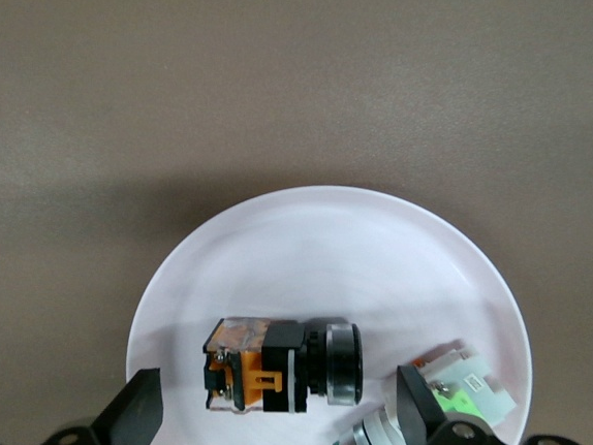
need distance the point at <291, 96> to the point at <376, 401>
Give it in cm. Roughly is fine.
15 cm

Please determine how far apart the point at <309, 332> and the point at <113, 314> are. Give it in cm. Roughly is fine.
10 cm

How far away does the point at <309, 332> sit from the point where this was shot? Give it in cm. Roughly is fine.
19 cm

Is the separation between the point at <47, 166> and the camera under 9 cm?
no

Say the depth of the point at <376, 401>. Give it in cm. Roughly is fine.
19 cm

which is deeper the point at <113, 314> or the point at <558, 133>
the point at <113, 314>

Estimate the distance from the camera to the point at <83, 60>. Give it in cm. Roughly is fine.
19 cm

